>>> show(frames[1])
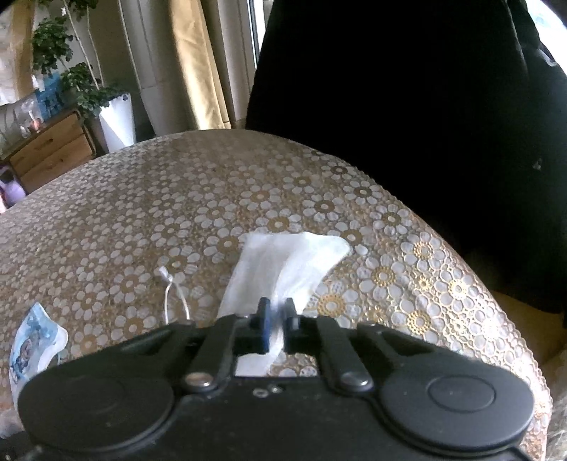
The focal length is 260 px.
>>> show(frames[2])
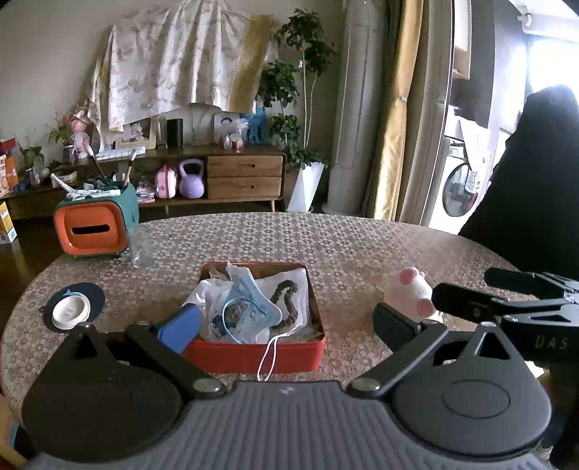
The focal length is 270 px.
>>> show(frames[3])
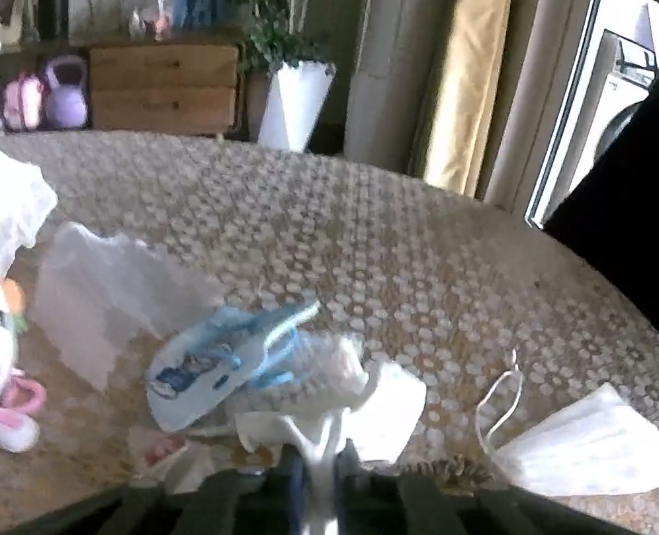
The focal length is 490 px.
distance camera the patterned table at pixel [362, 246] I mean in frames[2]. 68.3 centimetres
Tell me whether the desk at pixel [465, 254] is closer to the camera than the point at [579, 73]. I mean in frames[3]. Yes
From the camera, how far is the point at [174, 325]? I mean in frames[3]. 31.2 centimetres
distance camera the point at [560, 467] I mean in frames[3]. 22.8 centimetres
